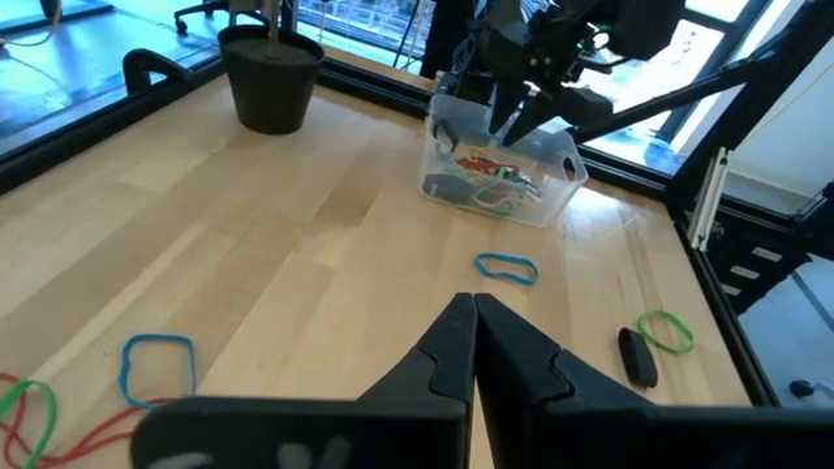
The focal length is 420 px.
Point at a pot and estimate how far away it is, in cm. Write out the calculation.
Location: (271, 81)
Opposite edges: (252, 130), (273, 37)
Span in pixels = sqrt((273 - 252)^2 + (130 - 37)^2) = 95 px
Real span: about 11.4 cm
Distance from the camera = focal length * real span / span in pixels = 420 * 11.4 / 95 = 50.4 cm
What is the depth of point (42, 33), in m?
2.286
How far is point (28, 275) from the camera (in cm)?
31.5
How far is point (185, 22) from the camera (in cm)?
284.5
